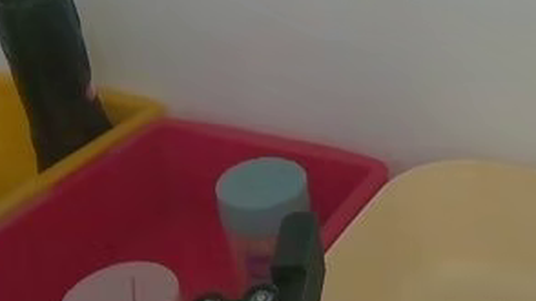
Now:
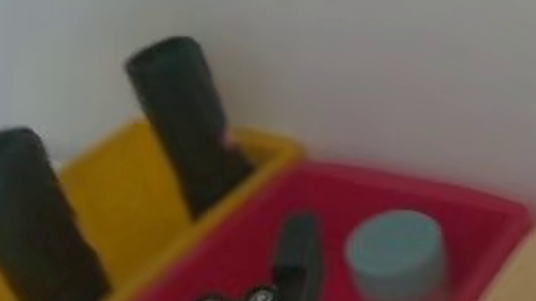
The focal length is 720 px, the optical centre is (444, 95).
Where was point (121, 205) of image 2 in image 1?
out of view
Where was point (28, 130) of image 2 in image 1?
out of view
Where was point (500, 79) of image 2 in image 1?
[369, 47]
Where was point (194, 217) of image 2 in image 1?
[45, 166]
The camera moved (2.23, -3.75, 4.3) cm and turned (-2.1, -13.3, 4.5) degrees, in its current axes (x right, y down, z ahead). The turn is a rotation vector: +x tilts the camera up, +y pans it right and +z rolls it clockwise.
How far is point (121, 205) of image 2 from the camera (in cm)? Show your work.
In image 1: out of view, so can't triangulate
Estimated depth ≈ 56.9 cm
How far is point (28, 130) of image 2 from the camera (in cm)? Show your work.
In image 1: out of view, so can't triangulate
Estimated depth ≈ 37.7 cm
